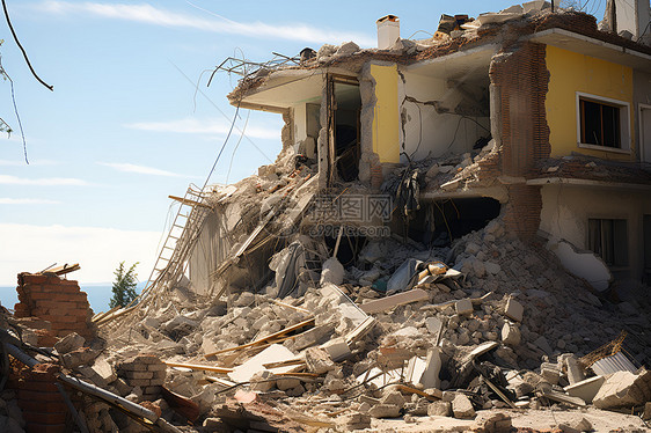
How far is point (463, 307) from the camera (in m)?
11.87
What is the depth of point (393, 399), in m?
9.19
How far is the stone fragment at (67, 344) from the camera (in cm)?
727.0
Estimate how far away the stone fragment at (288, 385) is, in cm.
1024.2
